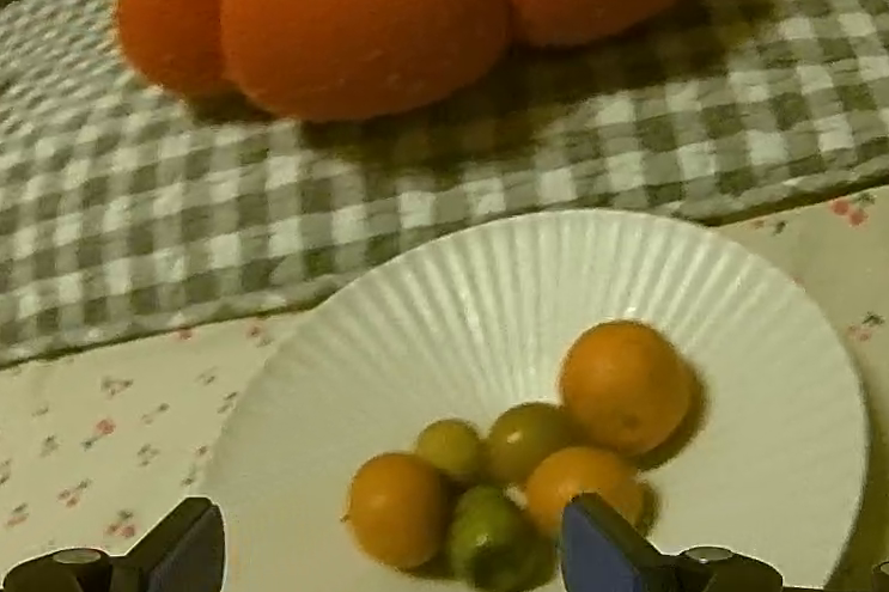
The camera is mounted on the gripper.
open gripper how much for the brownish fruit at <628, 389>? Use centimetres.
3.8
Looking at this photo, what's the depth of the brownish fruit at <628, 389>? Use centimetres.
26.0
